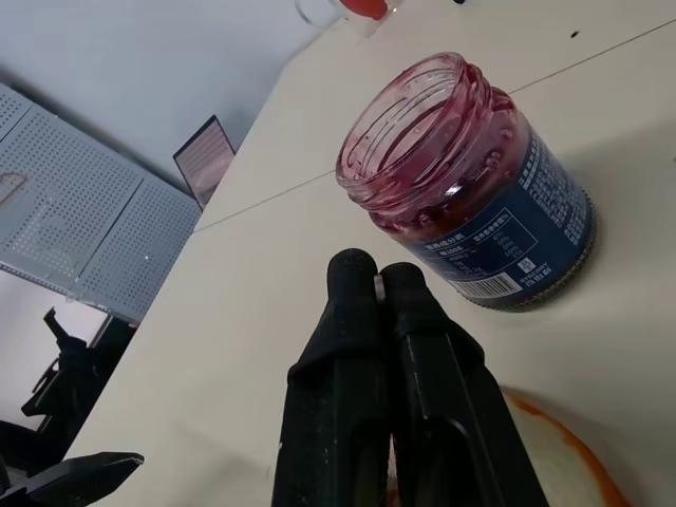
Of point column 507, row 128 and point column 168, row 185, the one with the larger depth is point column 168, row 185.
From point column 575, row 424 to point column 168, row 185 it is 1.577 m.
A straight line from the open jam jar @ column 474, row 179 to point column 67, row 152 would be 1.549 m long.
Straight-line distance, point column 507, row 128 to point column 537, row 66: 0.138 m.
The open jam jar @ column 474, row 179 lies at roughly 0.117 m from the camera.
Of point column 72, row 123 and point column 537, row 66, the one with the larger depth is point column 72, row 123.
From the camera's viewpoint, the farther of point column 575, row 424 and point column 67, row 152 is point column 67, row 152.
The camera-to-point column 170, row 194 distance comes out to 1.517 m.
